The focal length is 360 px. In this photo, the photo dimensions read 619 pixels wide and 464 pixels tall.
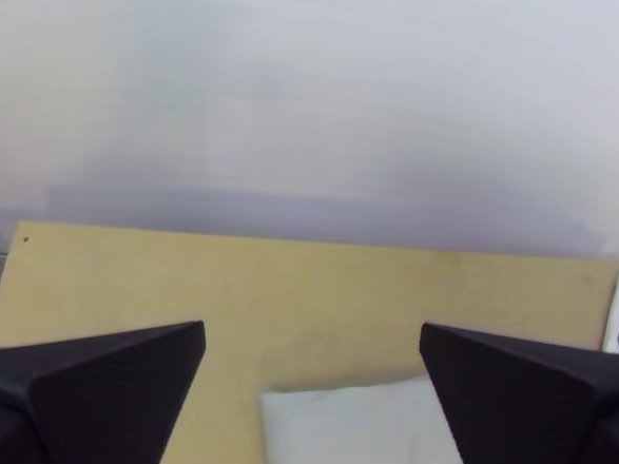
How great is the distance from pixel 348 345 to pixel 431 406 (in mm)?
118

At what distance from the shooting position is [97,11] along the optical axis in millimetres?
283

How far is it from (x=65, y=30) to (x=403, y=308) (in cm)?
51.8

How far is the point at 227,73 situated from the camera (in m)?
0.374

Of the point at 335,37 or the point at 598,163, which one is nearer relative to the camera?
the point at 335,37

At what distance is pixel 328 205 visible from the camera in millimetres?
576

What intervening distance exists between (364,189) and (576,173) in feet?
1.237

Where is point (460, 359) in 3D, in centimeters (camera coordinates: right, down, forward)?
(3.8, 3.2, 8.3)

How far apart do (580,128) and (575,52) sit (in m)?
0.145

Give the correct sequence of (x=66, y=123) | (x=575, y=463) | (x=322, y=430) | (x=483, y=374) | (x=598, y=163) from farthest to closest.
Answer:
(x=598, y=163) > (x=66, y=123) > (x=322, y=430) > (x=483, y=374) > (x=575, y=463)

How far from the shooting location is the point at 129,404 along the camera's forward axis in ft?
0.206

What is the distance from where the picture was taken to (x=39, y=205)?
0.554m

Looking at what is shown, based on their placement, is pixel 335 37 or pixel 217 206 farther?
pixel 217 206

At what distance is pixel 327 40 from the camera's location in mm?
340

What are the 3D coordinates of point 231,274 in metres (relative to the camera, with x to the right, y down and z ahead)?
(-0.089, 0.049, 0.407)

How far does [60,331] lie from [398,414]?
0.384m

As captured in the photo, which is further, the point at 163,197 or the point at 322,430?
the point at 163,197

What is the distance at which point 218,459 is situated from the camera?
0.300m

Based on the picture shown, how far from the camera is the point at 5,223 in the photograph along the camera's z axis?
59.9 cm

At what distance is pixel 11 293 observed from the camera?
0.333m

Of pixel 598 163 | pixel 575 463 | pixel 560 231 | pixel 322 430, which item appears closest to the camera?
pixel 575 463

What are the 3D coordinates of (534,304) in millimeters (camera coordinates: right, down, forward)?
(334, 106, 460)

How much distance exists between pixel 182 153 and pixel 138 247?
0.151 metres
